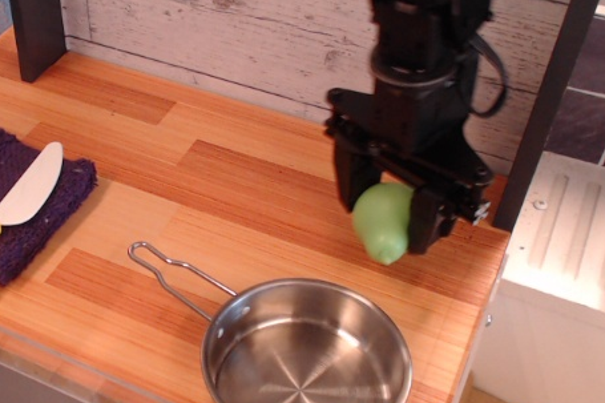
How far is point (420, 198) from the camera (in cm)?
40.3
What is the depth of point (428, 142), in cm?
40.0
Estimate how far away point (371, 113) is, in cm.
40.3
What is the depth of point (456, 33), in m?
0.345
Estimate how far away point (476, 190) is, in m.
0.386
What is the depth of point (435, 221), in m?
0.406
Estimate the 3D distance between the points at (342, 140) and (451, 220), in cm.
7.2
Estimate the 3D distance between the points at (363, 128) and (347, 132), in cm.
1.8
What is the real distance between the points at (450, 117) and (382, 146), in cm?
3.6
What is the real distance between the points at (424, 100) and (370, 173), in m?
0.086
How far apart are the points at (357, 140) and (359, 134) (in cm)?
0.3
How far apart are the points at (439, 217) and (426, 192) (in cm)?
1.5
